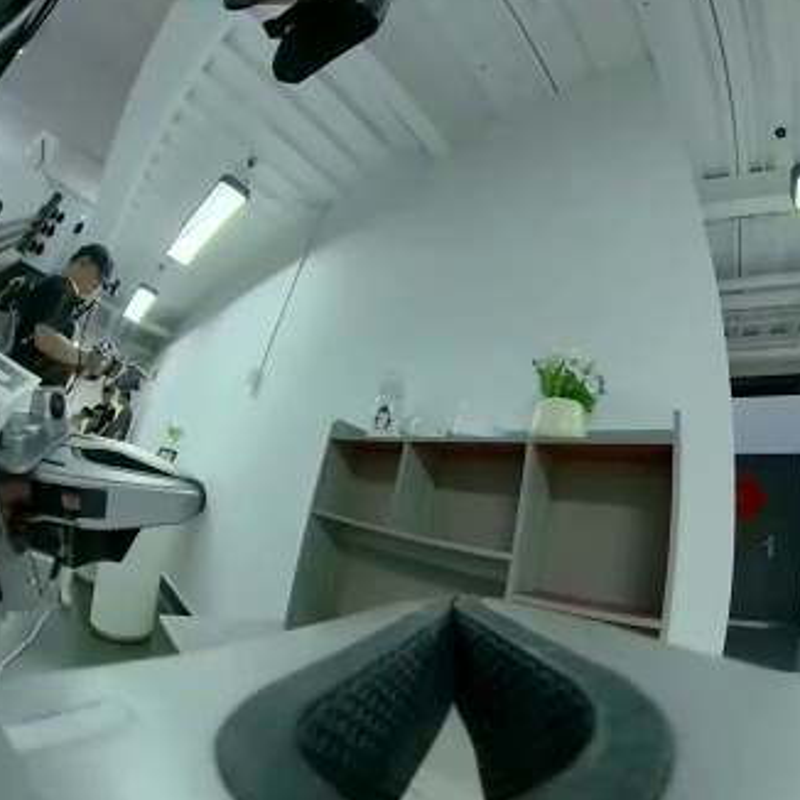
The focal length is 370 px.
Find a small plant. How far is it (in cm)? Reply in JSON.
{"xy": [570, 376], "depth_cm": 66.0}
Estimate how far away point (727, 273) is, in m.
1.920
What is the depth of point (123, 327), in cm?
345.2
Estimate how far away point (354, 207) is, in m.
1.826
